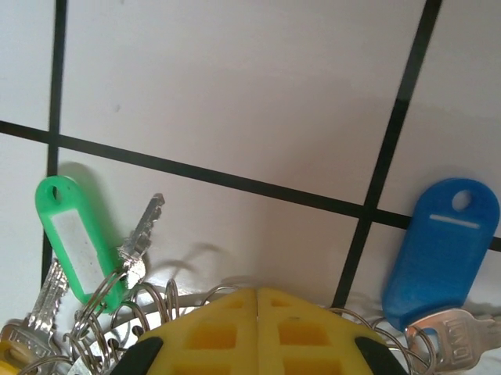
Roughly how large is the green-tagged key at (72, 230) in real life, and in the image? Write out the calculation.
Real size ≈ 3.9 cm
Edges: (43, 180), (101, 281)
Size in the image = √((101 - 43)² + (281 - 180)²) = 116 px
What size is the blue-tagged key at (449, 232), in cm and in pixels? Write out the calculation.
Real size ≈ 4.4 cm
Edges: (418, 318), (470, 179)
Size in the image = √((470 - 418)² + (318 - 179)²) = 148 px
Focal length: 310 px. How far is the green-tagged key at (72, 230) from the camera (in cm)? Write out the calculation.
Distance from the camera = focal length × real size / size in the image = 310 × 3.9 / 116 = 10.4 cm
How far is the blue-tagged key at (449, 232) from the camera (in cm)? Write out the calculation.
Distance from the camera = focal length × real size / size in the image = 310 × 4.4 / 148 = 9.2 cm
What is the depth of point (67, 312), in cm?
11.1
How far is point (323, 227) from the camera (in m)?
0.092
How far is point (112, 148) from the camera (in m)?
0.095
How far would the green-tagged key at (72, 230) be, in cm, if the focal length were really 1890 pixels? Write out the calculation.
Distance from the camera = focal length × real size / size in the image = 1890 × 3.9 / 116 = 63.5 cm
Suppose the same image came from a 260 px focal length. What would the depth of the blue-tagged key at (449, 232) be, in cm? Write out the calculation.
Distance from the camera = focal length × real size / size in the image = 260 × 4.4 / 148 = 7.7 cm
